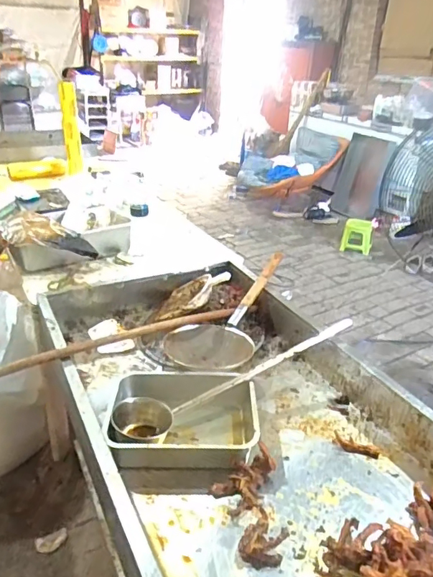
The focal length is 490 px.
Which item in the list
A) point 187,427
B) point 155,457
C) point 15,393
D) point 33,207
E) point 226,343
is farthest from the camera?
point 33,207

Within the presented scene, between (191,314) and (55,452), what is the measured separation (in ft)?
3.080

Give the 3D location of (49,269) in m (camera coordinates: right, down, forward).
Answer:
(-0.699, -0.079, 2.041)

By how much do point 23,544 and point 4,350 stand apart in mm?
716

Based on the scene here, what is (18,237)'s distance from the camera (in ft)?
6.566

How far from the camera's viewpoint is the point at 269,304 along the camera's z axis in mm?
1830

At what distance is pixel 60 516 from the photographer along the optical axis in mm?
1901

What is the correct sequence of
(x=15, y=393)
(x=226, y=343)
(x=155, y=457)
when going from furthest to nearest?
(x=15, y=393)
(x=226, y=343)
(x=155, y=457)

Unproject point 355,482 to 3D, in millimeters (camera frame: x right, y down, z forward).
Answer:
(352, 491, 1235)

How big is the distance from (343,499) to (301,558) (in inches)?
8.26

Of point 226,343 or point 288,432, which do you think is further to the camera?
point 226,343

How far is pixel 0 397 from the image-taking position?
6.259ft

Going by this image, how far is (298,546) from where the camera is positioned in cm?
104.9

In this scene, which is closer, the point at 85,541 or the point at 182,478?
the point at 182,478

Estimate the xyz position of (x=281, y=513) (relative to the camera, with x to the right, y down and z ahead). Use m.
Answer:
(0.151, 0.524, 1.135)

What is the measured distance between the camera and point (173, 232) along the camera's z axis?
2.397m

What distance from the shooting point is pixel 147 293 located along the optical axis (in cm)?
192.7

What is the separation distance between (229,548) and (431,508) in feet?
1.531

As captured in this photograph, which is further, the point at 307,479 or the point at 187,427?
the point at 187,427

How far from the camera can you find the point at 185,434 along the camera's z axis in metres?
1.344

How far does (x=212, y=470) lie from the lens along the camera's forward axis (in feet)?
4.046

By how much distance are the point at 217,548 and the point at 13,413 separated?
1232mm

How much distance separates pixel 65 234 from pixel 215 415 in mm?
1039
